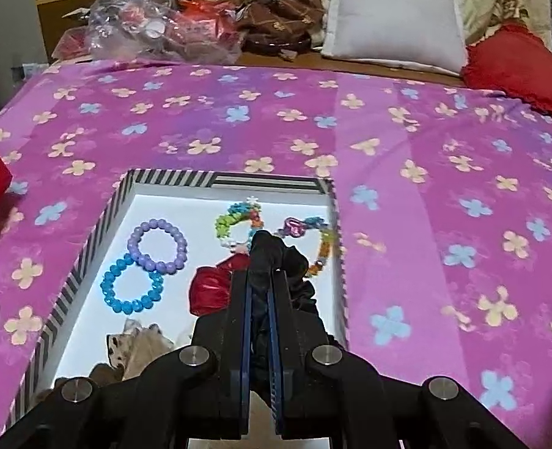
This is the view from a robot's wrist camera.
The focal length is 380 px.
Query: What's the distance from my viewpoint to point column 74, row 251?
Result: About 355 millimeters.
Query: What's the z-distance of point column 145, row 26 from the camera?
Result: About 819 millimeters.
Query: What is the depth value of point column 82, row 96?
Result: About 596 millimeters.
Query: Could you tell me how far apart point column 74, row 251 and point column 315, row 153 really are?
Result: About 327 millimeters.
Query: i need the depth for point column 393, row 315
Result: About 316 millimeters.
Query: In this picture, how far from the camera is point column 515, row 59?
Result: About 739 millimeters.
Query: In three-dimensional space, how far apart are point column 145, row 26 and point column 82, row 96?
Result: About 350 millimeters.
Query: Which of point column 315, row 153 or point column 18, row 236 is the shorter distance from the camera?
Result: Point column 18, row 236.
